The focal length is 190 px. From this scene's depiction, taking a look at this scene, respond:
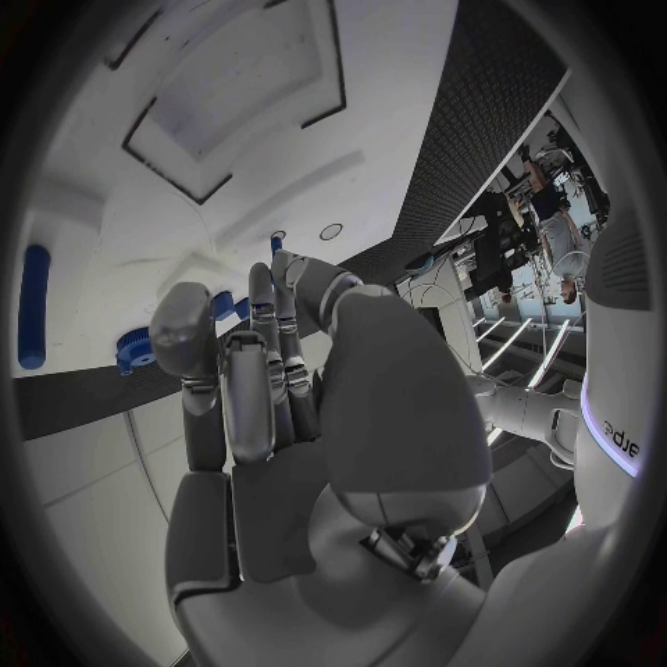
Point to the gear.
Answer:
[134, 349]

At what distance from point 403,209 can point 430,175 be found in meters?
0.053

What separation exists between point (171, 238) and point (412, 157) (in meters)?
0.175

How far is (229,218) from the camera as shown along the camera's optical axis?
0.099 meters

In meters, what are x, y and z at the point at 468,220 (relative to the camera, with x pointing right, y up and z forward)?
(0.478, 0.307, 0.498)

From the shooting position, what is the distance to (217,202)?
3.28 inches

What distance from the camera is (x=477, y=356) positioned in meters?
1.189

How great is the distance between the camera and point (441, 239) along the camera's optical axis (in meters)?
0.437

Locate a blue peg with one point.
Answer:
(34, 307)

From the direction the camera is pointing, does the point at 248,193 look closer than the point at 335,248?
Yes

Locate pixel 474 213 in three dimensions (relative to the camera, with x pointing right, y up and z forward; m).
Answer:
(0.497, 0.326, 0.483)

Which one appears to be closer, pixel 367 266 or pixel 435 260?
pixel 367 266

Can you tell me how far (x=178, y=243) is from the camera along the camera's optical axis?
9.0 centimetres

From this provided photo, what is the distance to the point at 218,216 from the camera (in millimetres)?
92

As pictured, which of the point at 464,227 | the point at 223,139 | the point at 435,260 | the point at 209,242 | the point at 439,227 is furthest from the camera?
the point at 435,260

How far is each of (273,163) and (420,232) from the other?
31.3cm

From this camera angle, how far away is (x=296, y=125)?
6.5cm

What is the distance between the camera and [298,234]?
151mm

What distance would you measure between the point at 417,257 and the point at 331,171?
0.514m
